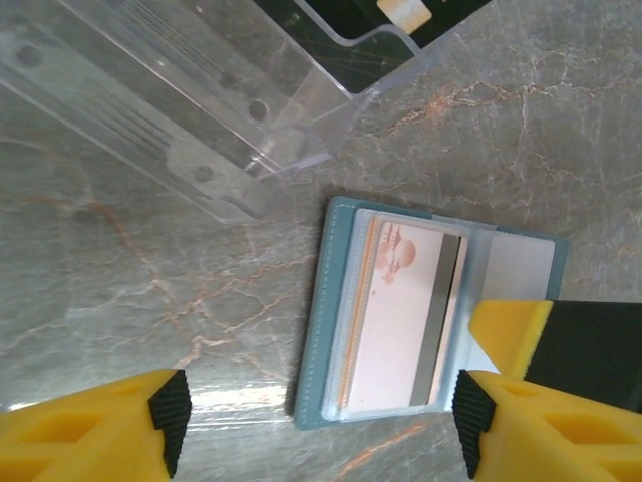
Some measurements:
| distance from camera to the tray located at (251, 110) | 0.15 m |
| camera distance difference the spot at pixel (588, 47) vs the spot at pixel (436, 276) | 0.04 m |
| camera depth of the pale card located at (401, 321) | 0.18 m |
